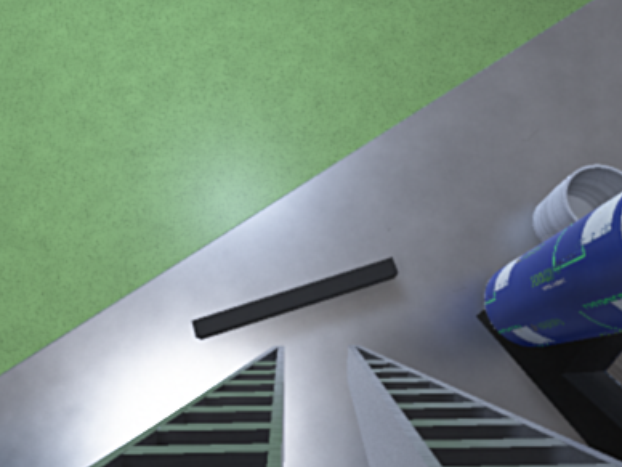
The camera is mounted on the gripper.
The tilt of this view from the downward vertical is 20 deg.
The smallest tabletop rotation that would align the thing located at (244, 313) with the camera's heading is 73 deg.
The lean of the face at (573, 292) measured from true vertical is 0 deg.
